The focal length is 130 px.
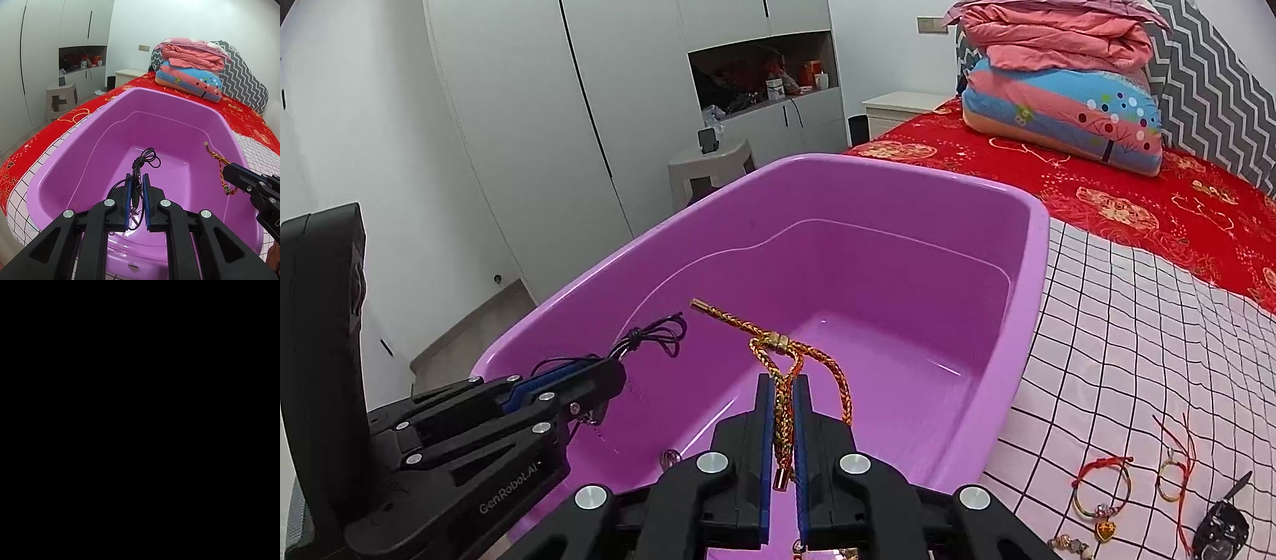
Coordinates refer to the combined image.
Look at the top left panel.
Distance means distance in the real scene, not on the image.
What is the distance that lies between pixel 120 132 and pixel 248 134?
936 mm

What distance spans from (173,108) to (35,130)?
61.30 inches

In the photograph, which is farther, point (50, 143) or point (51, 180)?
point (50, 143)

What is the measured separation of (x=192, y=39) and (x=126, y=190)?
4.553ft

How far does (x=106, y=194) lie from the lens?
0.277 meters

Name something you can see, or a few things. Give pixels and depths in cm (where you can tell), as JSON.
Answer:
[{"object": "black cord necklace", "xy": [144, 156]}, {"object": "purple tub", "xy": [85, 138], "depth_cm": 16.8}]

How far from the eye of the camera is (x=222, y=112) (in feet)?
3.051

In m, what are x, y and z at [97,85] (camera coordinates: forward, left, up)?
(2.086, 0.739, 0.950)

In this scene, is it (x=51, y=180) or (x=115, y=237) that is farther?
(x=115, y=237)

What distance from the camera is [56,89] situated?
100.3 centimetres

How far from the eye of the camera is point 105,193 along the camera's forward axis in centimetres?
27.7

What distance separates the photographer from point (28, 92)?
0.949 m

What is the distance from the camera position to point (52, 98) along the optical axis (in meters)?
1.212

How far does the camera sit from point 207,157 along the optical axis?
0.293 meters

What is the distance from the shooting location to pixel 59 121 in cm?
48.5

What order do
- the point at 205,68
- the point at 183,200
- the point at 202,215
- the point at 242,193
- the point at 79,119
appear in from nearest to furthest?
the point at 202,215 → the point at 242,193 → the point at 183,200 → the point at 79,119 → the point at 205,68

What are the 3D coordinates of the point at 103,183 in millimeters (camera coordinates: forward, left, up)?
(260, 78, -92)

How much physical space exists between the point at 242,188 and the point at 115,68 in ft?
7.957
